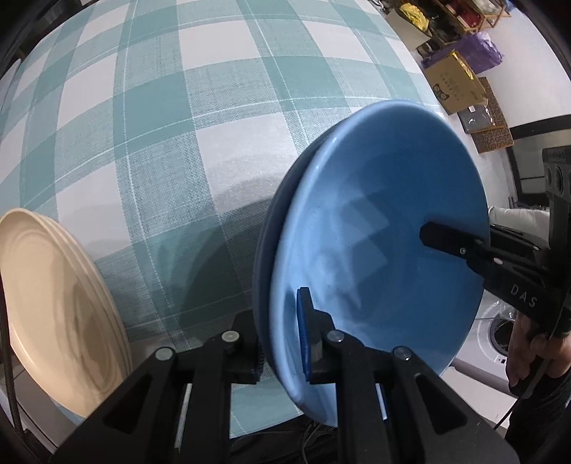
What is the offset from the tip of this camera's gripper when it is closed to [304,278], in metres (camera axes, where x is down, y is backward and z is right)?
(-0.009, -0.005, 0.014)

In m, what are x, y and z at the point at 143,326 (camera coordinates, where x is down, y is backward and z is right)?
(0.073, -0.143, -0.115)

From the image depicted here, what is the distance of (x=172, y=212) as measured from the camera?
0.491 feet

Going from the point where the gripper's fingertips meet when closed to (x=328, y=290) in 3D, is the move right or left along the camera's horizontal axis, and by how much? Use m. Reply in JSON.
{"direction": "right", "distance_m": 0.032}

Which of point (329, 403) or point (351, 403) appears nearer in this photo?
point (351, 403)

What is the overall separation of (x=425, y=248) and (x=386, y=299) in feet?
0.171

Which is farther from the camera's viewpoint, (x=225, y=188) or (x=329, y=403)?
(x=225, y=188)

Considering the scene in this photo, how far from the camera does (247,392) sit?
16.8 centimetres

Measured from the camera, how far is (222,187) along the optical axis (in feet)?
0.524

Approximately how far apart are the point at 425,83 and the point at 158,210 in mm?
401

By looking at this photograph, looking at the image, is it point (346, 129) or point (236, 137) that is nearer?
point (346, 129)

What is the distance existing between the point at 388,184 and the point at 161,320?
0.658ft

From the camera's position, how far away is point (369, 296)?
0.519ft

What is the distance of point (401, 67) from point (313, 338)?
14.09 inches

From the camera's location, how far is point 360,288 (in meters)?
0.157

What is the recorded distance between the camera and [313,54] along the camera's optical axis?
17.6cm

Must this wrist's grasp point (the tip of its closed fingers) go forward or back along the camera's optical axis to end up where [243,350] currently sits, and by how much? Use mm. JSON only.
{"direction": "back", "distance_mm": 56}

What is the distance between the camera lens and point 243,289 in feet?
0.544

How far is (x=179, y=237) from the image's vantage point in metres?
0.152

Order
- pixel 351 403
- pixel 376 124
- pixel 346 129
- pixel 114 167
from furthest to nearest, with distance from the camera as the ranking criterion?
1. pixel 114 167
2. pixel 376 124
3. pixel 346 129
4. pixel 351 403

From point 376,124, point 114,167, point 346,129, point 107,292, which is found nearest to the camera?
point 346,129

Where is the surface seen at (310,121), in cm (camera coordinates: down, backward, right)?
(-10.4, -17.7, 2.5)

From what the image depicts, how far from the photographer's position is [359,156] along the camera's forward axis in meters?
0.116

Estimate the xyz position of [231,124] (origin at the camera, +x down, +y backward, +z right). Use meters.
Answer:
(-0.092, -0.159, -0.043)

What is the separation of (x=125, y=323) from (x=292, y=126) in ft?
0.726

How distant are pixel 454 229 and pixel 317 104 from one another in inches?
6.32

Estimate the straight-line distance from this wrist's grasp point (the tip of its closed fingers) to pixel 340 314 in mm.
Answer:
52
